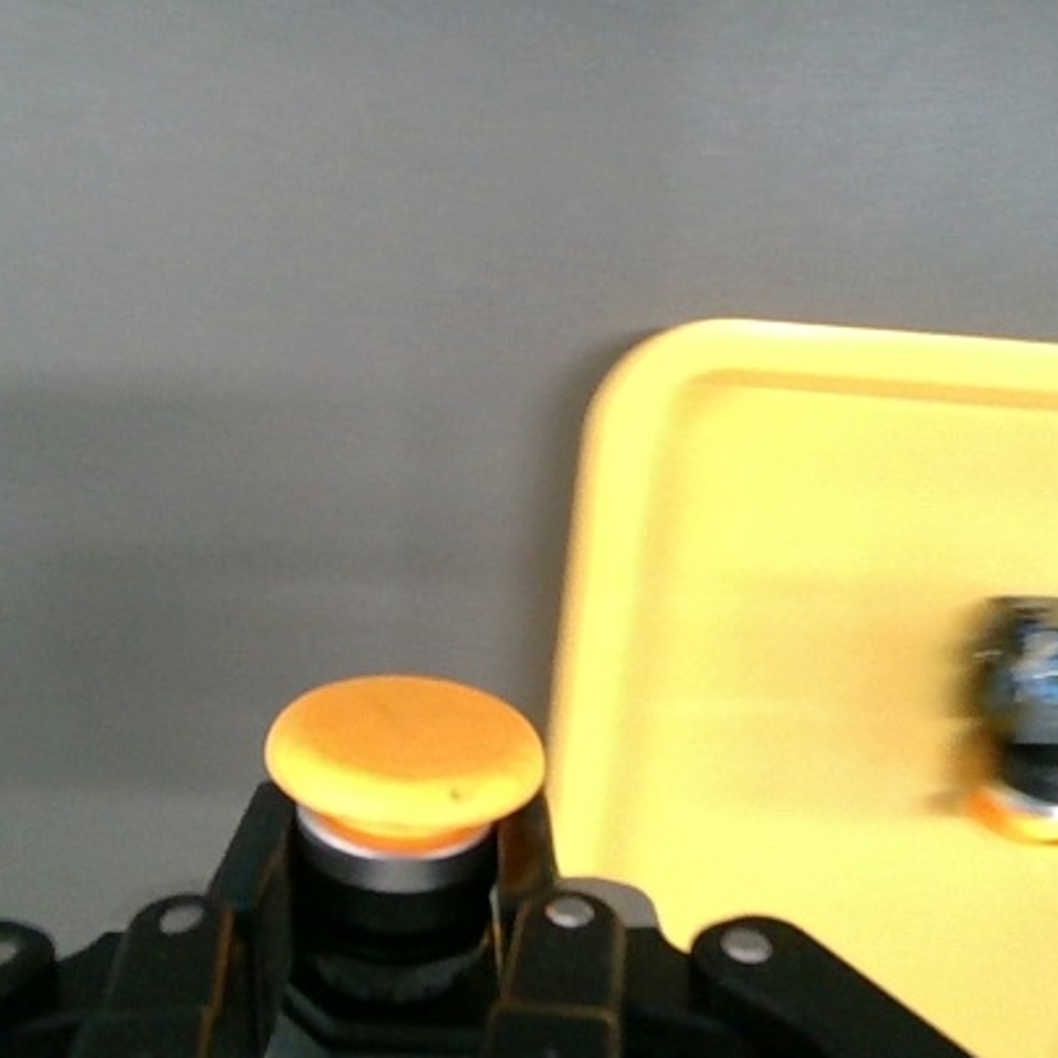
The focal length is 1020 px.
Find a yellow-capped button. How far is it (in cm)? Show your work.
Position in the image: (404, 760)
Endpoints: (268, 764), (543, 764)
Apparent size = 543 − 268 = 275 px
Actual size ≈ 3.8 cm
Depth = focal length × actual size / apparent size = 1020 × 3.8 / 275 = 14.1 cm
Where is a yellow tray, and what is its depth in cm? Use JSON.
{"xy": [807, 498], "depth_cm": 32.4}
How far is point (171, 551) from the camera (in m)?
0.34
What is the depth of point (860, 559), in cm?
32.9
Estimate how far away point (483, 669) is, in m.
0.35
